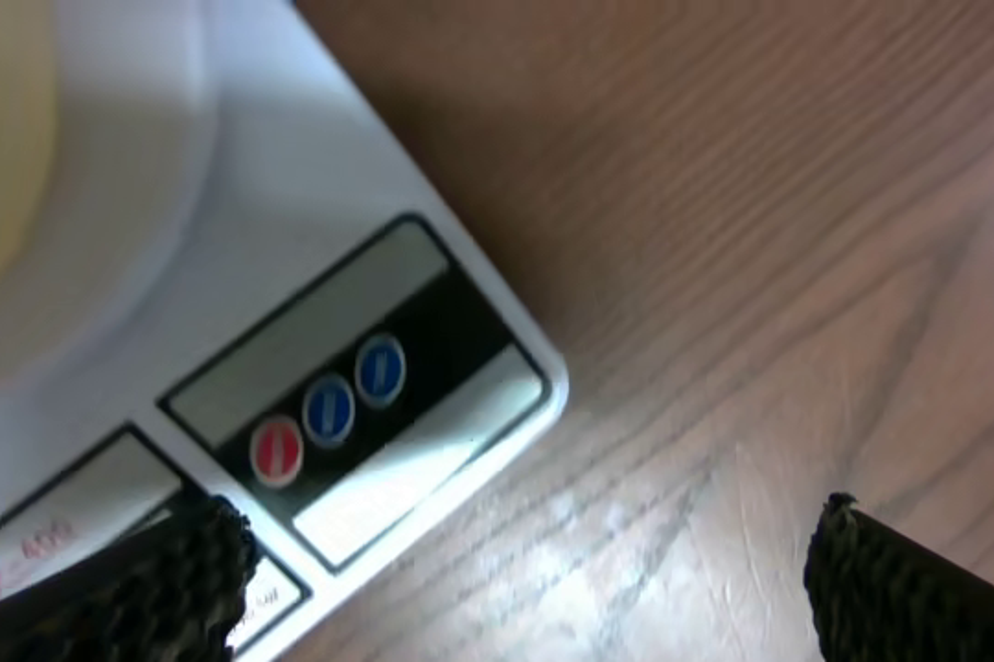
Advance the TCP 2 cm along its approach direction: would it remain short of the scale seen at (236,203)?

Yes

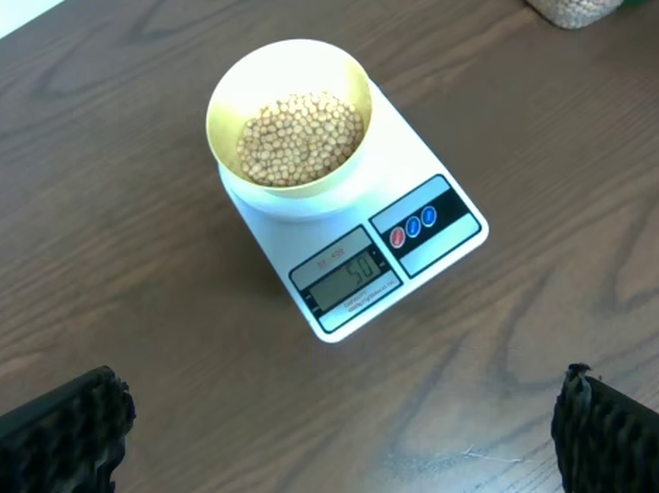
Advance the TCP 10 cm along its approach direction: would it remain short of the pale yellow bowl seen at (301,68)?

Yes

